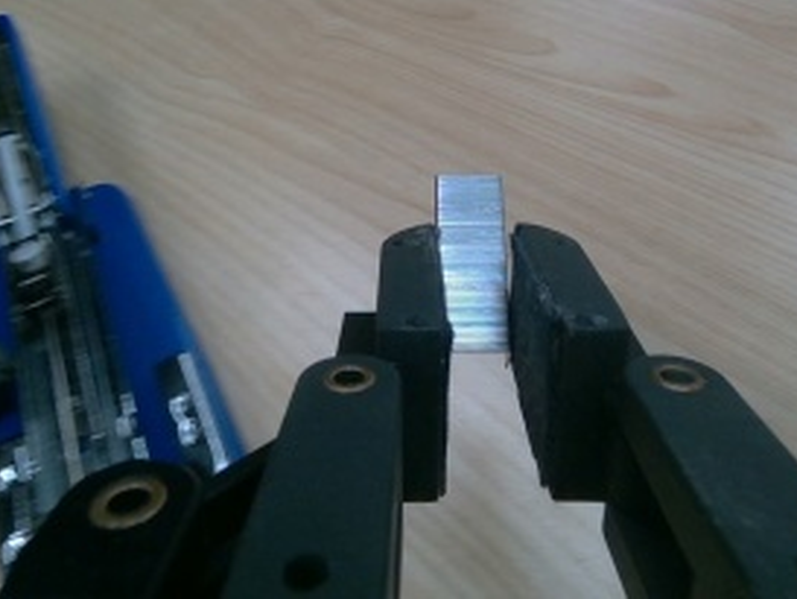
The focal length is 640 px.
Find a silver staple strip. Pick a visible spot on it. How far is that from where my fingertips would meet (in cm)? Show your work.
Where the fingertips would meet: pixel (475, 285), depth ≈ 11.2 cm
Silver staple strip: pixel (465, 197), depth ≈ 9.9 cm
Ahead = object depth − fingertip depth = 9.9 − 11.2 = -1.3 cm
Right of the fingertips ≈ -0.3 cm
Down from the fingertips ≈ -1.4 cm
Straight-line distance = √(ahead² + right² + down²) = √((-1.3)² + (-0.3)² + (-1.4)²) = 1.9 cm
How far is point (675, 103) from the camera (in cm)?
23.0
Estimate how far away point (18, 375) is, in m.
0.160
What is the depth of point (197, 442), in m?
0.152
